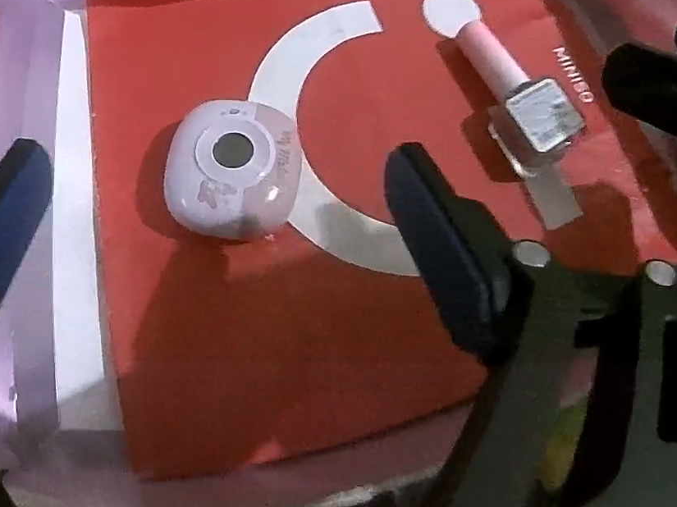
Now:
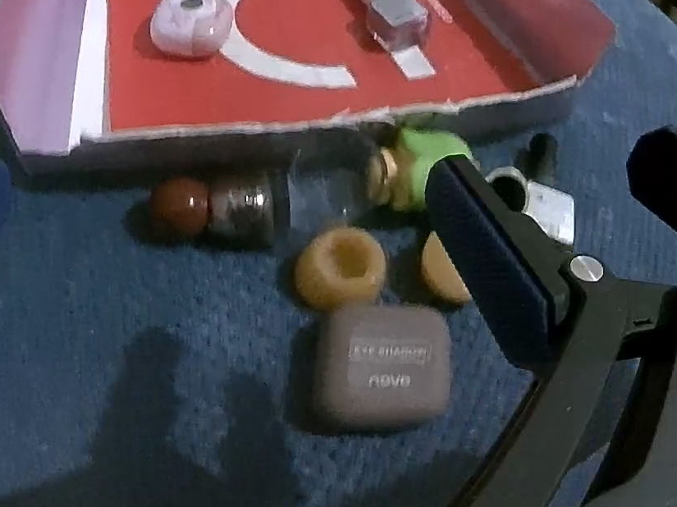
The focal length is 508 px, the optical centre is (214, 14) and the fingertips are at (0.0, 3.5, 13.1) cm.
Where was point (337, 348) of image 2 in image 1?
out of view
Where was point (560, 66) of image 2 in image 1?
out of view
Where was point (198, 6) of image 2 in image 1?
[244, 159]
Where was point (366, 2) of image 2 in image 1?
[494, 91]
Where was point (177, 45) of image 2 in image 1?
[214, 227]
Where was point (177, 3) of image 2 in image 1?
[208, 148]
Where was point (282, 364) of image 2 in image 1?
out of view
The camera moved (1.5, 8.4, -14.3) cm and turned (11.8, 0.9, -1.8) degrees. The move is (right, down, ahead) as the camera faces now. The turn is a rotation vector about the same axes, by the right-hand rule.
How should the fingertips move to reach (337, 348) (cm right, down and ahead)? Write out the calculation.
Match in image 1: out of view, so can't triangulate
Estimated depth: about 14.1 cm
Right of the camera: about 4.2 cm
Down from the camera: about 11.3 cm
From the fingertips = (right, down, depth) - fingertips = (4.2, 11.3, 14.1) - (0.0, 3.5, 13.1) = (4.2, 7.8, 1.0) cm
Is that point where the fingertips would close? no
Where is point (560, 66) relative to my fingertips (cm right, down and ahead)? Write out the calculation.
Match in image 1: out of view, so can't triangulate
Estimated depth: about 26.4 cm
Right of the camera: about 21.8 cm
Down from the camera: about 3.2 cm
From the fingertips = (right, down, depth) - fingertips = (21.8, 3.2, 26.4) - (0.0, 3.5, 13.1) = (21.8, -0.3, 13.3) cm
Is that point where the fingertips would close? no
